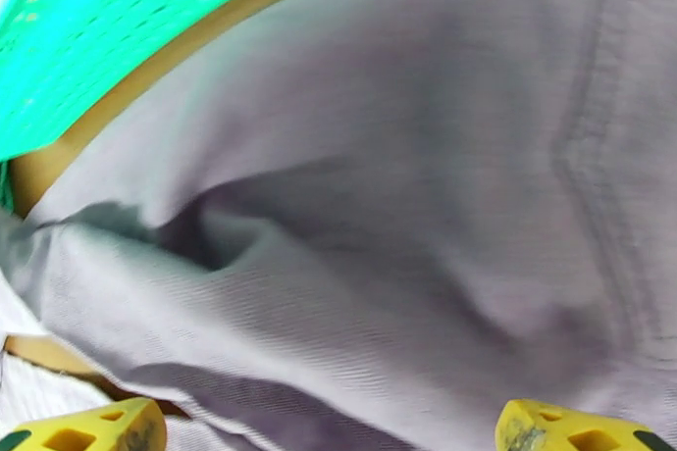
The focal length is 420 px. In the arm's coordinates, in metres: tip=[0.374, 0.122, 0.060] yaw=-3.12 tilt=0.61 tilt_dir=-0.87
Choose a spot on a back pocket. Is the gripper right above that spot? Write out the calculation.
Back pocket: pixel (650, 151)
Where the gripper would land: (401, 363)
Error right in the image ≈ 0.081 m
Error up in the image ≈ 0.067 m
Image right, in the arm's axes = (cos(yaw), sin(yaw)) = (cos(-3.12), sin(-3.12)) = (-1.000, -0.022)
Image up, in the arm's axes = (-sin(yaw), cos(yaw)) = (0.022, -1.000)
Move = error right × image right + error up × image up = 0.081 × (-1.000, -0.022) + 0.067 × (0.022, -1.000) = (-0.080, -0.069) m
Goal = tip + move = (0.374, 0.122) + (-0.080, -0.069) = (0.294, 0.053) m
Length of the move = √((-0.080)² + (-0.069)²) = 0.106 m
Lined up (within 0.02 m)? 0.106 ≥ 0.02, so no
